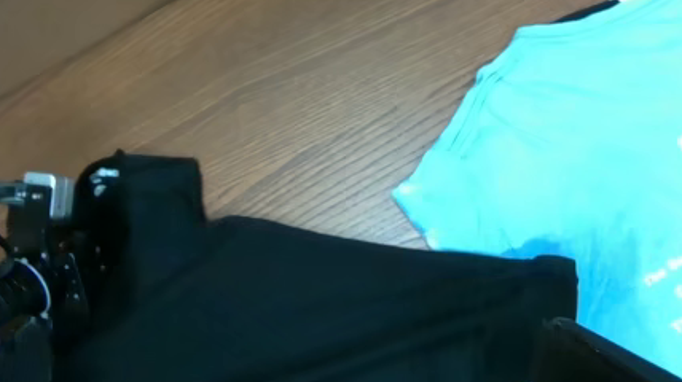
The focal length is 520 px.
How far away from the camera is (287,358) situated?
499mm

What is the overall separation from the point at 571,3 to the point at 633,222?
22.0cm

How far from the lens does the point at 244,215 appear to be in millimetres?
541

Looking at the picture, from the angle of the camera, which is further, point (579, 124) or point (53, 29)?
point (53, 29)

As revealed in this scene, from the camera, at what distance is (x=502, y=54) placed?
1.684ft

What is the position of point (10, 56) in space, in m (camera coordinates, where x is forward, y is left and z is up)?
(0.570, 0.395, 0.160)

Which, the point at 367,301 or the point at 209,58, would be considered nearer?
the point at 367,301

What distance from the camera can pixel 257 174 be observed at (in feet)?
1.80

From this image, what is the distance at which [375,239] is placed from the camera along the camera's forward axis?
0.51 metres

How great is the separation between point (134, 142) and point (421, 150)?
0.33 meters

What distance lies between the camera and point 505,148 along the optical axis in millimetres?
505

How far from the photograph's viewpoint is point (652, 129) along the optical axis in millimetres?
480

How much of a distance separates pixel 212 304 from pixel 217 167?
0.14 metres

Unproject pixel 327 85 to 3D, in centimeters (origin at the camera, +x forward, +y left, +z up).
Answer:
(55.3, 1.6, 11.4)

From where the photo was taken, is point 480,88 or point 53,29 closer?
point 480,88

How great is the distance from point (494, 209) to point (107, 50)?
49.2 centimetres

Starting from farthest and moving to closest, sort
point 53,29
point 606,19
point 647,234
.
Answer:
point 53,29, point 606,19, point 647,234

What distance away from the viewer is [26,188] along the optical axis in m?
0.44

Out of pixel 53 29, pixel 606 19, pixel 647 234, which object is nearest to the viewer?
pixel 647 234

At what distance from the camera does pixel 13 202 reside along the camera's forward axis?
0.44 m

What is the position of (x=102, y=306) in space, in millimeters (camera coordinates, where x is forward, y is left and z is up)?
(531, 252, -122)

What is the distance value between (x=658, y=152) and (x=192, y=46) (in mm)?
489
